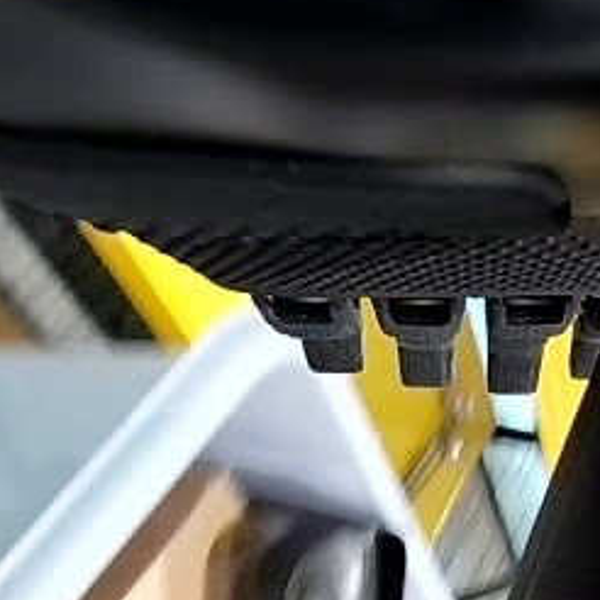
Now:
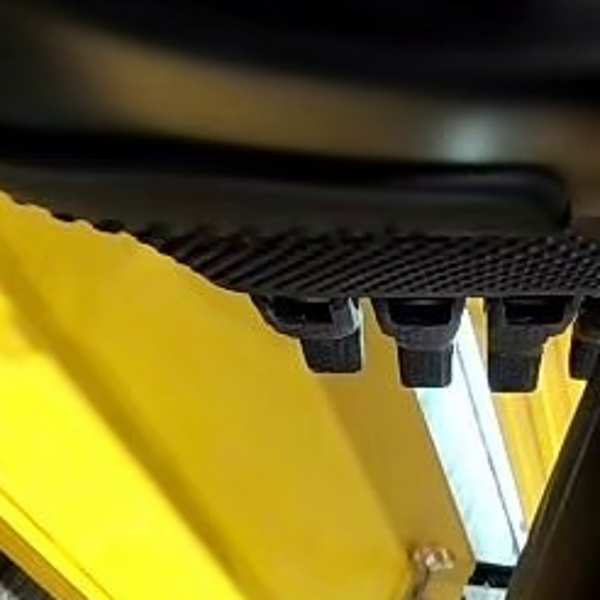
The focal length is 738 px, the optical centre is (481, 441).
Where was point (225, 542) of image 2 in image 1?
hidden
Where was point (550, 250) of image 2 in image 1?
on the gripper
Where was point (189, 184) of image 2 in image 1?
on the gripper
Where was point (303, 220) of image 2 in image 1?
on the gripper
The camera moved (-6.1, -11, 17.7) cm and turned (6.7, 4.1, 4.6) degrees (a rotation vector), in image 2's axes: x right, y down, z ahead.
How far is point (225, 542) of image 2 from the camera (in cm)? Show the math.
Same point in image 1: hidden, so can't triangulate
Depth by eye ≈ 63.1 cm
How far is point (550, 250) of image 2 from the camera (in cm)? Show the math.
Same point in image 1: it moves with the camera, so can't triangulate
Depth by eye ≈ 8.4 cm
